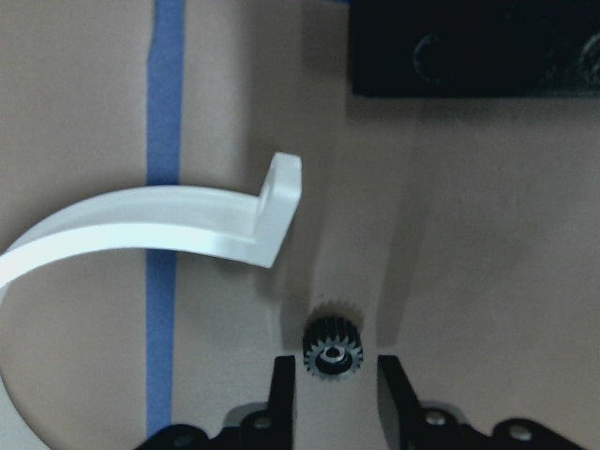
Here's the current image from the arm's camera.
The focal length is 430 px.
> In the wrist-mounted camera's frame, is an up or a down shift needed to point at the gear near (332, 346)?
up
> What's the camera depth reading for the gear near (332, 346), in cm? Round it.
16
